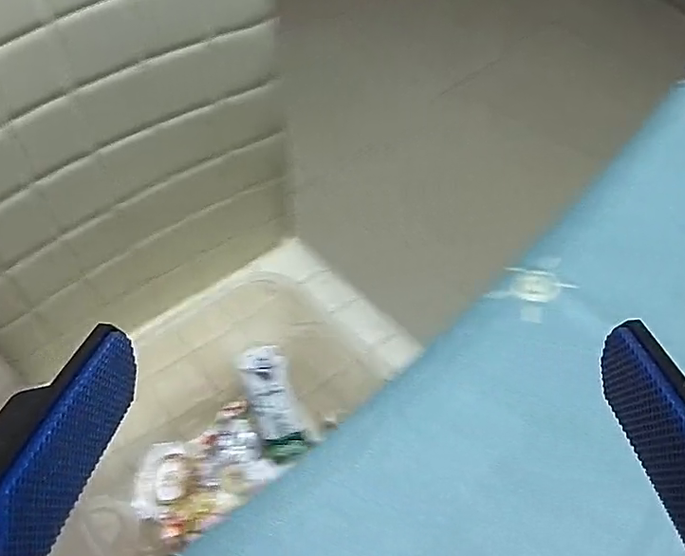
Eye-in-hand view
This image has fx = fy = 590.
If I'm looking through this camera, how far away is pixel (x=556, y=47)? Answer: 179.0 centimeters
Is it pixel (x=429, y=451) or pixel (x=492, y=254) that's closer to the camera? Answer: Pixel (x=429, y=451)
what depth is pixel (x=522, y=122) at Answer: 156.3 centimeters
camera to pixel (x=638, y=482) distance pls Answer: 26.0 centimeters
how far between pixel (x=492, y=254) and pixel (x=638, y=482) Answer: 107.4 centimeters
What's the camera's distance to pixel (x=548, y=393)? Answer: 29.3 centimeters
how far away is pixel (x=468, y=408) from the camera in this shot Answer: 29.0 centimeters
